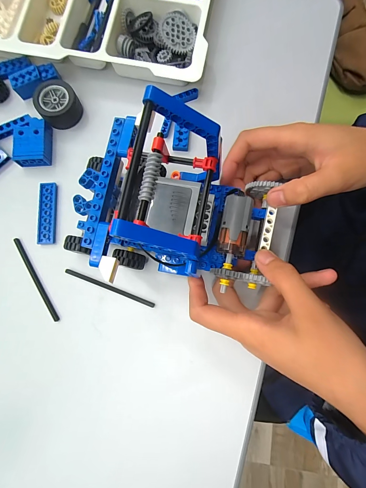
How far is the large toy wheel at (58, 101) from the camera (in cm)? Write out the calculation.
Opposite edges: (42, 82), (74, 126)
Physical size ~ 5.7 cm
Apparent size = sqrt((74 - 42)**2 + (126 - 82)**2) = 54 px
Focal length ~ 250 px
Depth = focal length * physical size / apparent size = 250 * 5.7 / 54 = 26.4 cm
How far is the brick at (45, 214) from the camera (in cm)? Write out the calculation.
Opposite edges: (48, 182), (46, 245)
Physical size ~ 6.3 cm
Apparent size = sqrt((48 - 46)**2 + (245 - 182)**2) = 63 px
Depth = focal length * physical size / apparent size = 250 * 6.3 / 63 = 25.0 cm
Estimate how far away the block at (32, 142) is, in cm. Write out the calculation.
Opposite edges: (32, 117), (32, 167)
Physical size ~ 5.2 cm
Apparent size = 167 - 117 = 50 px
Depth = focal length * physical size / apparent size = 250 * 5.2 / 50 = 26.0 cm
